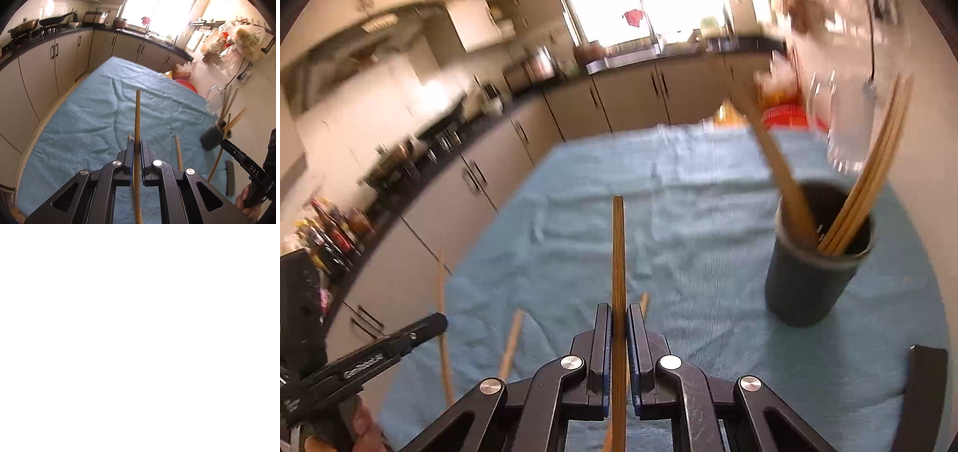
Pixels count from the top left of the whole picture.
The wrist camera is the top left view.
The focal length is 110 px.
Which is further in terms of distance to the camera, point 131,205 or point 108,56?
point 108,56

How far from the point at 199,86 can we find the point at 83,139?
1133mm

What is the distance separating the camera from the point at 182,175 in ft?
0.220

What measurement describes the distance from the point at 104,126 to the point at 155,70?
55.08 inches

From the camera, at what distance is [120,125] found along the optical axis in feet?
0.822

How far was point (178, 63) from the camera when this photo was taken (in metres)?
1.161

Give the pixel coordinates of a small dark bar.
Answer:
(230, 177)

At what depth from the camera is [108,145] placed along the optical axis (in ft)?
0.679

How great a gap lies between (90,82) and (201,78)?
42.90 inches

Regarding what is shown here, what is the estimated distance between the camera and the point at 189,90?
0.554 meters

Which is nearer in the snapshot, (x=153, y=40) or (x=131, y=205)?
(x=131, y=205)

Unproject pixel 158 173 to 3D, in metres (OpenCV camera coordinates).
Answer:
(0.017, 0.045, 0.071)

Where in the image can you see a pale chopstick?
[137, 117]

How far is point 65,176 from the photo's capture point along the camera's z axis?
0.133 meters

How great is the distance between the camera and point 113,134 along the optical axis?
228 mm

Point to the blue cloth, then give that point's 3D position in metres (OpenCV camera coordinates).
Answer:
(86,120), at (-0.116, 0.013, 0.223)

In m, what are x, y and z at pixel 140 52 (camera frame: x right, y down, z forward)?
(0.046, -0.834, 1.259)

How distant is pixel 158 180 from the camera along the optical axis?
0.066 metres

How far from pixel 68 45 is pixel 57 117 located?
1.034m

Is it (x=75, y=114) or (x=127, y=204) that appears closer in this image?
(x=127, y=204)
